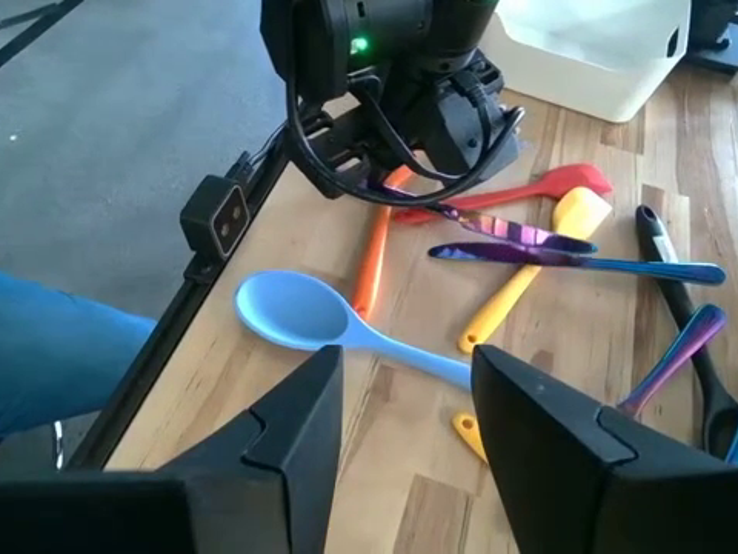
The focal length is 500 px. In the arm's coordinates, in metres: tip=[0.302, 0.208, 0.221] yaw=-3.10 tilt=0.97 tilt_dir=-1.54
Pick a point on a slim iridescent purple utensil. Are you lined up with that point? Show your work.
Slim iridescent purple utensil: pixel (512, 234)
Spot straight below the gripper: (378, 524)
Gap right in the image ≈ 0.114 m
Gap up in the image ≈ 0.220 m
Image right, in the arm's axes = (cos(yaw), sin(yaw)) = (cos(-3.10), sin(-3.10)) = (-0.999, -0.042)
Image up, in the arm's axes = (-sin(yaw), cos(yaw)) = (0.042, -0.999)
Move = gap right · image right + gap up · image up = 0.114 · (-0.999, -0.042) + 0.220 · (0.042, -0.999) = (-0.105, -0.225) m
Goal = tip + move = (0.302, 0.208) + (-0.105, -0.225) = (0.197, -0.017) m
Length of the move = √((-0.105)² + (-0.225)²) = 0.248 m
Lined up (within 0.02 m)? 0.248 ≥ 0.02, so no
